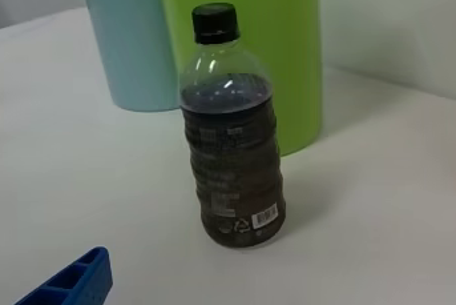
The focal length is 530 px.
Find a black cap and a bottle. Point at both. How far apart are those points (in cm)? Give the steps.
Black cap: pixel (220, 20), depth ~ 34.6 cm
Bottle: pixel (226, 103), depth ~ 35.6 cm
Gap across the image ~ 5.4 cm
Depth gap = 35.6 - 34.6 = 1.0 cm
Straight-line distance = sqrt(gap across the image**2 + depth gap**2) = sqrt(5.4**2 + 1.0**2) = 5.5 cm
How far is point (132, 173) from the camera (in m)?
0.52
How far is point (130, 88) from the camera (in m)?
0.63
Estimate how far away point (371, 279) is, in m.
0.37
